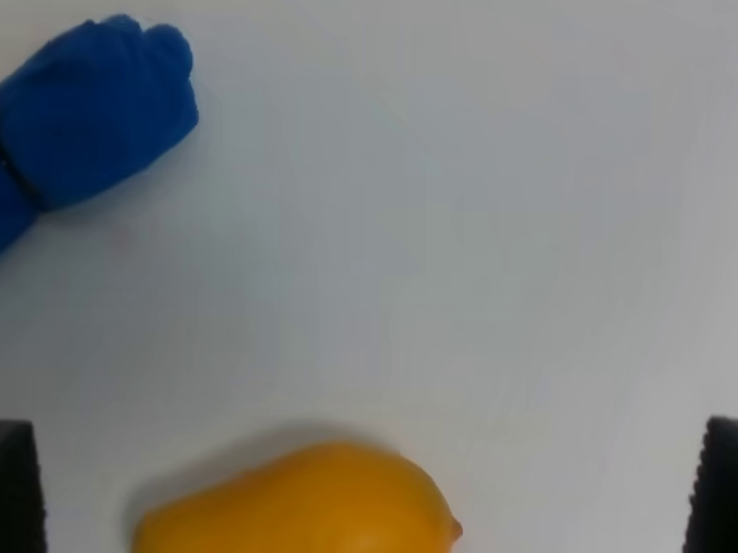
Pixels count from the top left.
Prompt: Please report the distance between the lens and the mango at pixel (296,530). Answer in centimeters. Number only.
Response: 34.8

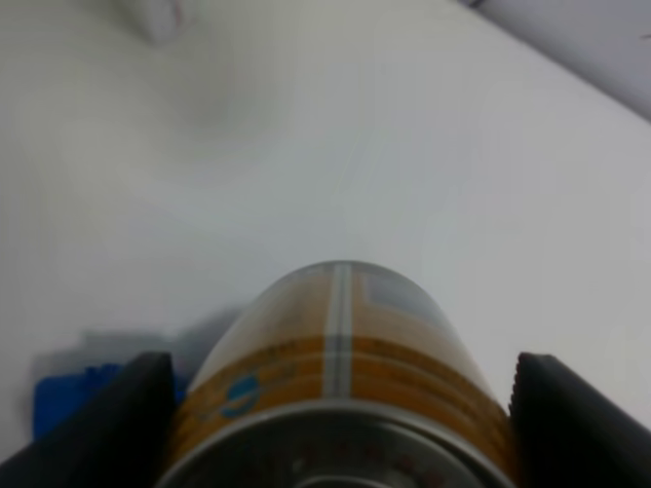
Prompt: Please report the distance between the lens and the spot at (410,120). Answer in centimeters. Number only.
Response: 36.9

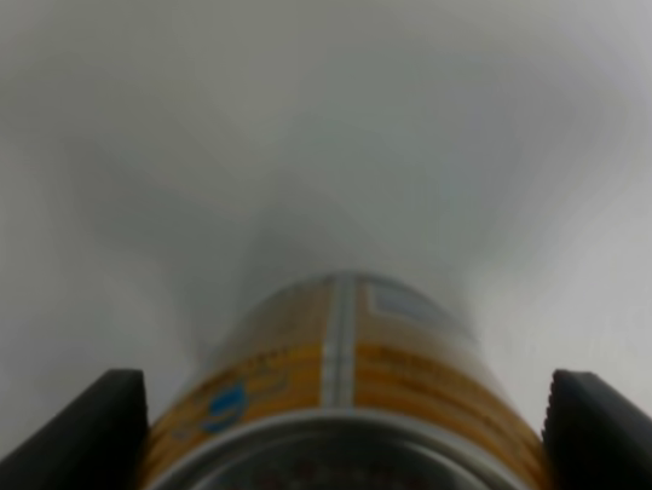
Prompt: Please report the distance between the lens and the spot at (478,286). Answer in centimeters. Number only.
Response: 16.5

